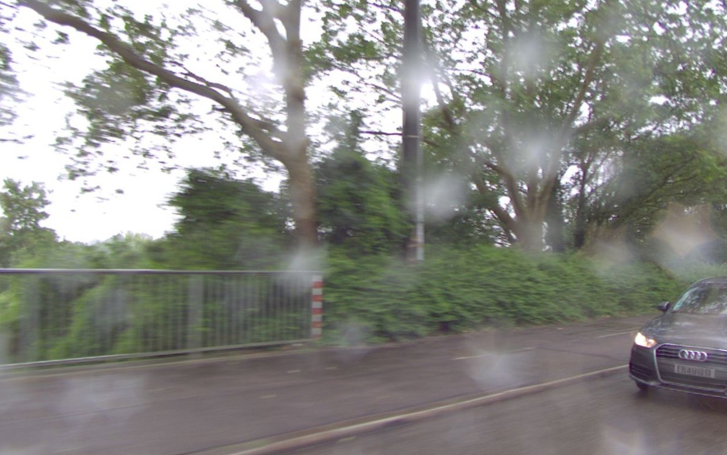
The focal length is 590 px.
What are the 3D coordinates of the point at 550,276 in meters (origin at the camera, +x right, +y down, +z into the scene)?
(4.60, 1.17, 14.67)

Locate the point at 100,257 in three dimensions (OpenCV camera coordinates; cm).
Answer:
(-773, 85, 1697)

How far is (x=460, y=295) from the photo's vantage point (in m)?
11.7

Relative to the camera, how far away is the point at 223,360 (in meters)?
7.81

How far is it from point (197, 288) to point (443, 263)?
6.08 meters

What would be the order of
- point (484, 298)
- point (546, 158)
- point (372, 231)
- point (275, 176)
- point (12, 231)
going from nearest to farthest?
point (372, 231)
point (484, 298)
point (275, 176)
point (546, 158)
point (12, 231)

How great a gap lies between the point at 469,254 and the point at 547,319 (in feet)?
8.52

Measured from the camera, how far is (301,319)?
9970mm

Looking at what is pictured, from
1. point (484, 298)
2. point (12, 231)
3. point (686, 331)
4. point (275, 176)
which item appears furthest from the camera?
point (12, 231)

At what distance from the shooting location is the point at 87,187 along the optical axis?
14866 millimetres

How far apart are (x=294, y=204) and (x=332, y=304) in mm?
2476

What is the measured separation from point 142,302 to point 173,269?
4.56 ft

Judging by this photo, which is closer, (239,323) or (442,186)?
(239,323)

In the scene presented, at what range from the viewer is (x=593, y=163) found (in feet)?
91.9

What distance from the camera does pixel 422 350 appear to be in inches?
369

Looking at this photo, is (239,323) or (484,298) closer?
(239,323)

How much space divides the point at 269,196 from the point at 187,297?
3.61 metres

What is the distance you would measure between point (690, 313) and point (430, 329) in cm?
538

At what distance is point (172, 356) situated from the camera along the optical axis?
7975mm

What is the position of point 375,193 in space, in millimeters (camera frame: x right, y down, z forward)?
(224, -614, 11075)

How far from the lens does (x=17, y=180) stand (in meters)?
51.1

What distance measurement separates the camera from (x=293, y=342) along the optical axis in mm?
9467

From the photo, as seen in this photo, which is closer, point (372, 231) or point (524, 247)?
point (372, 231)
